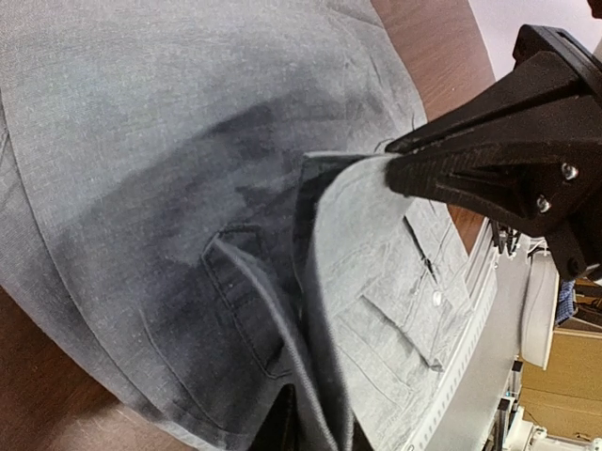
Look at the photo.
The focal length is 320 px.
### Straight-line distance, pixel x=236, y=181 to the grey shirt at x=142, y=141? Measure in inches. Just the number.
1.6

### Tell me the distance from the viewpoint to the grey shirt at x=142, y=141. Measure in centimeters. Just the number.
9.2

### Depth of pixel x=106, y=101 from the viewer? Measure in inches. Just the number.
3.2

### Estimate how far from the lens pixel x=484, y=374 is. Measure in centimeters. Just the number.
42.2

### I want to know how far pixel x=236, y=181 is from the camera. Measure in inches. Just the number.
4.7

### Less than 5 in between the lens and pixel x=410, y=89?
Nope.

